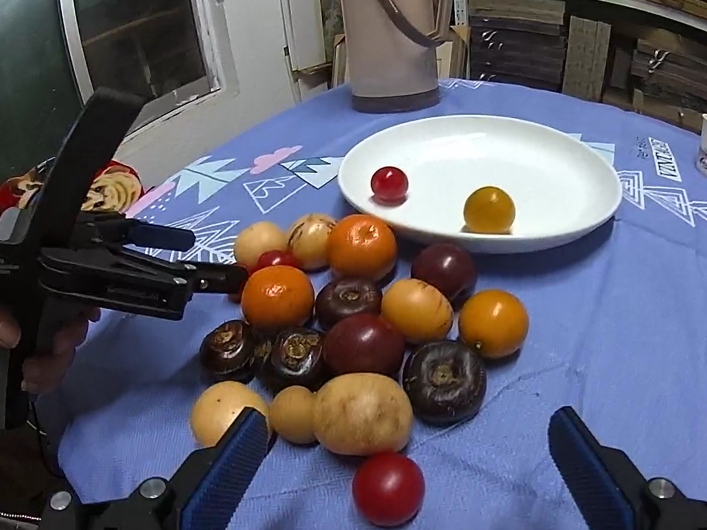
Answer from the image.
For the thermos versus the white plate, closer to the camera is the white plate.
For the small red tomato near (390, 183) versus the lone red tomato near (389, 488), closer to the camera is the lone red tomato.
The counter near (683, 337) is at a depth of 19.9cm.
In camera coordinates, the yellow tomato near (489, 209) has a depth of 24.9cm.
The distance of the thermos near (392, 18) from the small red tomato near (390, 183) is about 34.9cm.
The small red tomato near (390, 183) is approximately 3.2cm in width.
As the crow flies, the lone red tomato near (389, 488) to the counter is 21.2cm.
